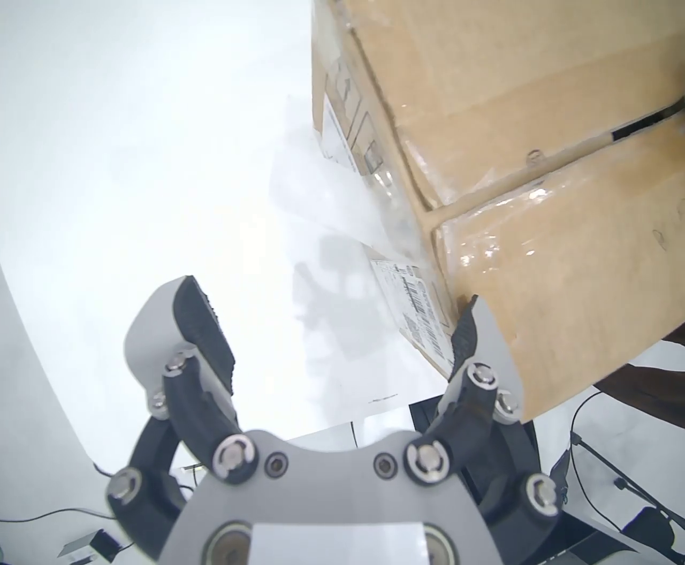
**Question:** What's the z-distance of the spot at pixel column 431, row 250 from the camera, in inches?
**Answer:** 4.5 inches.

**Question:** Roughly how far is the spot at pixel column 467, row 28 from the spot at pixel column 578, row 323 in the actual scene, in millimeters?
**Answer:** 148 millimeters.

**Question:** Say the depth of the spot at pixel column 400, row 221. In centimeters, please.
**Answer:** 13.0 centimeters.

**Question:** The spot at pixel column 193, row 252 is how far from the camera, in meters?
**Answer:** 0.259 meters.

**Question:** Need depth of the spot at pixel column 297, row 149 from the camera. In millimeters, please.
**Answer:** 253 millimeters.

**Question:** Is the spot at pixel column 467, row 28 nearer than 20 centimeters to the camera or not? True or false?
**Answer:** True.

